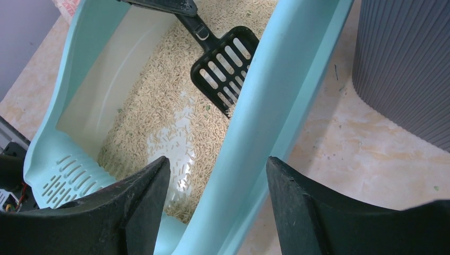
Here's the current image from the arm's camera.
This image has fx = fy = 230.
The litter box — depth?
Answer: From where the picture was taken, the litter box is about 37.5 cm away.
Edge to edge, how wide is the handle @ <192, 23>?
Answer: A grasp on the handle @ <192, 23> requires a jaw opening of about 2.1 cm.
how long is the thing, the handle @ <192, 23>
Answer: At full length, the handle @ <192, 23> measures close to 4.8 cm.
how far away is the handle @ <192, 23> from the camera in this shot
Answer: The camera sees the handle @ <192, 23> at a depth of 27.5 cm.
